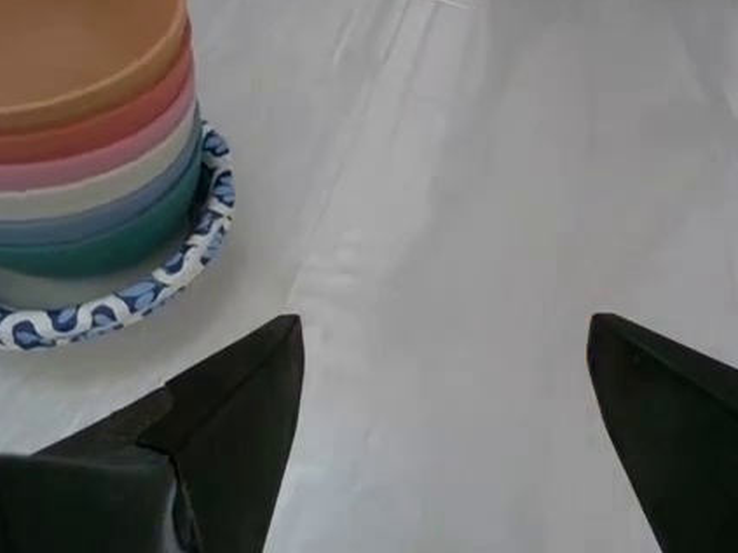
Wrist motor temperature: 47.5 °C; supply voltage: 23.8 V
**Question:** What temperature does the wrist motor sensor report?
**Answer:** The wrist motor temperature is 47.5 °C.

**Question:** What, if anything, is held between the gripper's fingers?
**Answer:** Nothing

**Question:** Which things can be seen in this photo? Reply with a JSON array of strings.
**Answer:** ["stack of colorful bowls", "blue-and-white patterned plate or dish", "pale tabletop or covering", "two black gripper fingers"]

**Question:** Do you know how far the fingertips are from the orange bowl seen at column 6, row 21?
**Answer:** 32.8 centimetres

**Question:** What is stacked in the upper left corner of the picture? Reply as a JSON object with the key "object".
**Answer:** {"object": "bowls"}

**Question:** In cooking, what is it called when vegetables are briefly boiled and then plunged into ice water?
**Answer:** Blanching

